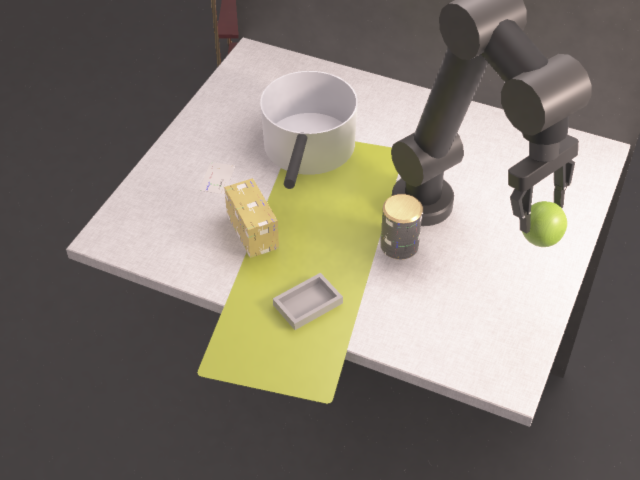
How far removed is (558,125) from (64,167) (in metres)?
2.166

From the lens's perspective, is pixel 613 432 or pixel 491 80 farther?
pixel 613 432

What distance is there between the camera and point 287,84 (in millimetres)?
2126

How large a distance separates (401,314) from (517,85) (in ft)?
1.645

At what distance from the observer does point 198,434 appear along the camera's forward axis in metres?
2.649

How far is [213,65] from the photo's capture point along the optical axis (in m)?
3.708

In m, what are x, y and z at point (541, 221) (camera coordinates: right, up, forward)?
(0.370, 0.031, 1.674)

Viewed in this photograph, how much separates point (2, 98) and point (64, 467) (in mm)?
1556

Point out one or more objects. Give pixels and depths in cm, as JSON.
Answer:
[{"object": "tray", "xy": [307, 301], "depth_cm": 184.1}, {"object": "pot", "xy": [308, 113], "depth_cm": 219.6}]

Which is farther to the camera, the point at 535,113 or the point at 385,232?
the point at 385,232

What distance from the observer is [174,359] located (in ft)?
9.226

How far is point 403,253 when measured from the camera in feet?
6.219

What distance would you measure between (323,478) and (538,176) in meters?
1.238

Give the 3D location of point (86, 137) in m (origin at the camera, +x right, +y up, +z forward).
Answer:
(-0.803, 0.352, 3.441)

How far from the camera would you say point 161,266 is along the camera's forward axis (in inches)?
74.94

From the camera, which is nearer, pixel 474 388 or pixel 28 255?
pixel 474 388

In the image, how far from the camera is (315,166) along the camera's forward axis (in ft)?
6.743

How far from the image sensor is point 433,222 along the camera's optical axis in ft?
6.439
